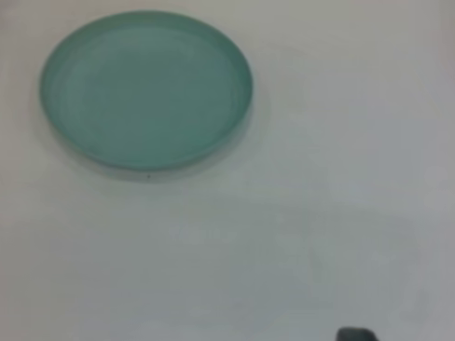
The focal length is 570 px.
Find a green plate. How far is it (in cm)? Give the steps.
Pixel: (146, 88)
Endpoints: (39, 91), (252, 91)
Size in the image = 252 − 39 = 213 px
Real size ≈ 20.2 cm
Depth = focal length × real size ÷ size in the image = 570 × 20.2 ÷ 213 = 54.1 cm
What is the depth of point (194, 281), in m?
0.467
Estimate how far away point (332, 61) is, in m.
0.601
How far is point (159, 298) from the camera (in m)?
0.458
